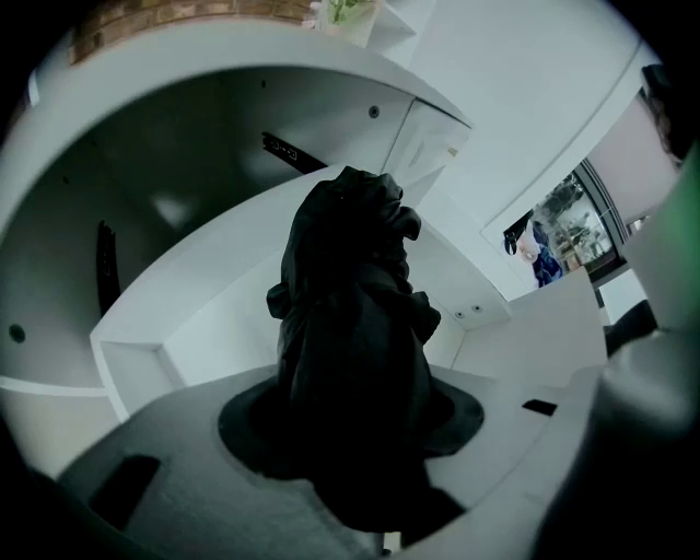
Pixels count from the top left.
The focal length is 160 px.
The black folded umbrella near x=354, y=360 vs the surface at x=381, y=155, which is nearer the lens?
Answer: The black folded umbrella near x=354, y=360
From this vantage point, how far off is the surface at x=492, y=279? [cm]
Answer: 104.4 cm
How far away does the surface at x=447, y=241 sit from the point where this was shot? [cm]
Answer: 111.9 cm
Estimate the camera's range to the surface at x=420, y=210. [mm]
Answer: 1129 mm
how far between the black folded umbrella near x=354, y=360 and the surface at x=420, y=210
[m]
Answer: 1.307 m
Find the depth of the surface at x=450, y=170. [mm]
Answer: 833 mm
